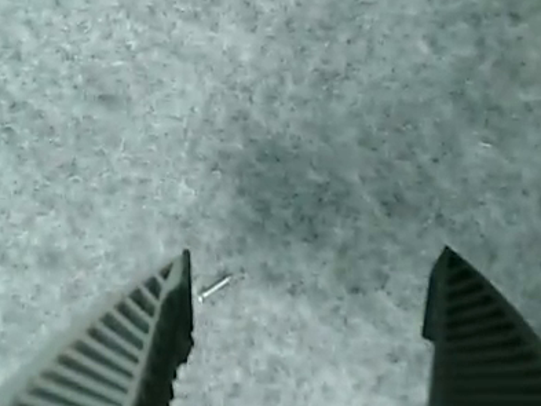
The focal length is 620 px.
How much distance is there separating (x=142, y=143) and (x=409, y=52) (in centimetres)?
6.8

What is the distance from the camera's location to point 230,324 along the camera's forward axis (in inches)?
6.18

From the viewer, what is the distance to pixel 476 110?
0.15 metres

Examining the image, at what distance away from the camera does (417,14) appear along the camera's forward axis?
14.7cm

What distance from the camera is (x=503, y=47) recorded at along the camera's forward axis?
0.486ft

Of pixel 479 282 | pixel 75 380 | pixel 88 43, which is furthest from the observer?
pixel 88 43

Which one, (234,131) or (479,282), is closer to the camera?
(479,282)

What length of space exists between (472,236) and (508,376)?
6.6 cm

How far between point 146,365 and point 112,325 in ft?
0.04

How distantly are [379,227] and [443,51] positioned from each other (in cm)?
4.5

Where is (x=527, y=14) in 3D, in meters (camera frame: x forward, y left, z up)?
(0.147, -0.061, 0.045)

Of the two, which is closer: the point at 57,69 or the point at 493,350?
the point at 493,350

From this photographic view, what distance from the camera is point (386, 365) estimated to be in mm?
159

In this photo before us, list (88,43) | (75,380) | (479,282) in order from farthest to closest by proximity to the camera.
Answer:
1. (88,43)
2. (479,282)
3. (75,380)

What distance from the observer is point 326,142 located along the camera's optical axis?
0.15 meters

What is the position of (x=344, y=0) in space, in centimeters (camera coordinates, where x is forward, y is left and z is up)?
(14.6, -1.8, 4.8)

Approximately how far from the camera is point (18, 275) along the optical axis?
154 mm

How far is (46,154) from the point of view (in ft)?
0.49

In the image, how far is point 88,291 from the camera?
15.5cm

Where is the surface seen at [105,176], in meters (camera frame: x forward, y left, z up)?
(0.151, 0.040, 0.006)

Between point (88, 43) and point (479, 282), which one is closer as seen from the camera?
point (479, 282)

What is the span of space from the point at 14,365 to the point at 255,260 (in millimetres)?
66

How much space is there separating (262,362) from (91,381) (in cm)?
7.4
